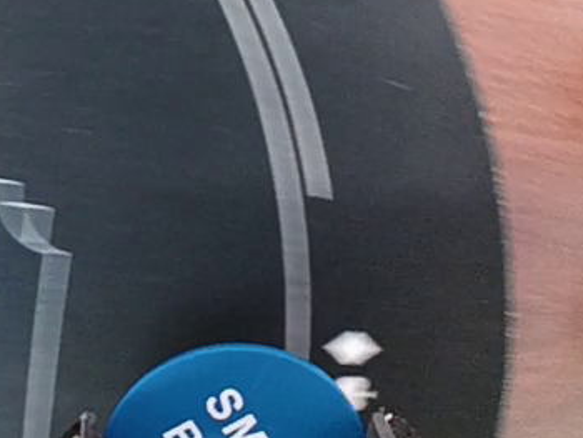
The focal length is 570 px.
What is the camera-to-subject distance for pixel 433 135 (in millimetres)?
132

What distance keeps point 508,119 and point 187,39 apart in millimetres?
83

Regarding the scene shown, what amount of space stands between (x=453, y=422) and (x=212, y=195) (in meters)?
0.08

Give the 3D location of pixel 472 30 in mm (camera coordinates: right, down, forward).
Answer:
(48, -48, 138)

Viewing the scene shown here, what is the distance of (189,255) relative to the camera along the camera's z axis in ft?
0.40

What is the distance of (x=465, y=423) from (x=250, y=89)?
0.09 meters

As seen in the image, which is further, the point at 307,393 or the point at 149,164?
the point at 149,164

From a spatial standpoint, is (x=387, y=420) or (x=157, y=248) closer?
(x=387, y=420)

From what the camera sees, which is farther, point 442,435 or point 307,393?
point 442,435

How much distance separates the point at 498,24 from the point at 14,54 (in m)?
0.12

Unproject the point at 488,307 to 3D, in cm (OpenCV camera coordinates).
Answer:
(4.7, 2.2, 13.0)

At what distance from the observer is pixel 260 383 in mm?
95

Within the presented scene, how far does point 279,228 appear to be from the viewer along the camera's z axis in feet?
0.41

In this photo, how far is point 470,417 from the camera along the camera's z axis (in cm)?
12.7

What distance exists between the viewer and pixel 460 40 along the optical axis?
5.33 inches

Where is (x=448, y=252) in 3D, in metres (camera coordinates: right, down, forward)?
(0.037, 0.008, 0.130)

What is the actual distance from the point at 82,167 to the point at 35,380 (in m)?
0.05

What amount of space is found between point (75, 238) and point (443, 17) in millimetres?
105

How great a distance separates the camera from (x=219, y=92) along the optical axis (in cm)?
12.5

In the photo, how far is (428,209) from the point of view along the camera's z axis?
130 mm

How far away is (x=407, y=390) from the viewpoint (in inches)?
4.94
